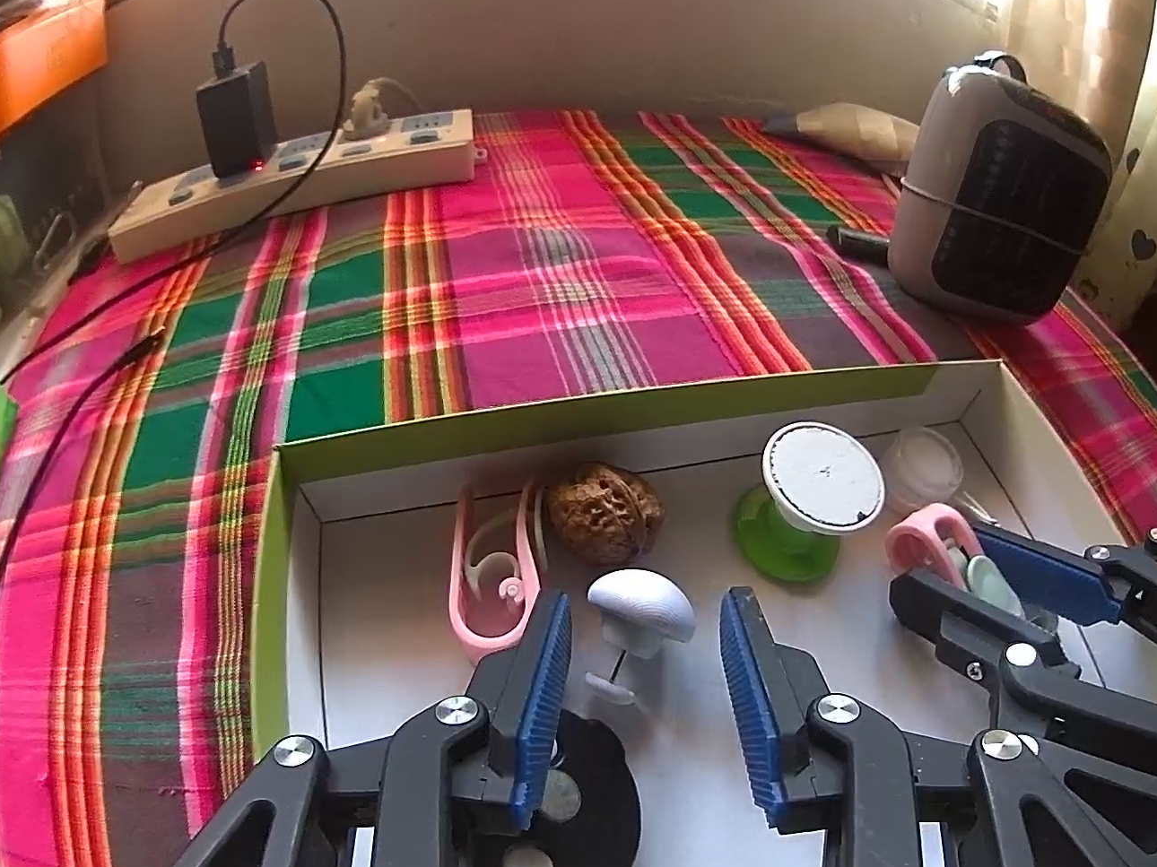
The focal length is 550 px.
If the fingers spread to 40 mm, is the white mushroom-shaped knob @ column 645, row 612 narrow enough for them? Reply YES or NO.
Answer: YES.
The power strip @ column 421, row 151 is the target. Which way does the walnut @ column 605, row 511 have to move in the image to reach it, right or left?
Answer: Left.
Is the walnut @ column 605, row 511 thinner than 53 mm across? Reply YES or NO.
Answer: YES.
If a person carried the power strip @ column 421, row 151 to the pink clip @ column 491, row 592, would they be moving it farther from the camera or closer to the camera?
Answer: Closer.
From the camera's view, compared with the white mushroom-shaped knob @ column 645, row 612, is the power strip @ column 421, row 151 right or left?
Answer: Left.
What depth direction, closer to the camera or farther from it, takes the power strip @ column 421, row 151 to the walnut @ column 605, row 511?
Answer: Closer.
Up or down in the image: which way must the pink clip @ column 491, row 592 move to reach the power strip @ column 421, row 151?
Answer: Up.
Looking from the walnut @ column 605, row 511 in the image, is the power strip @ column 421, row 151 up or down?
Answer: Up.
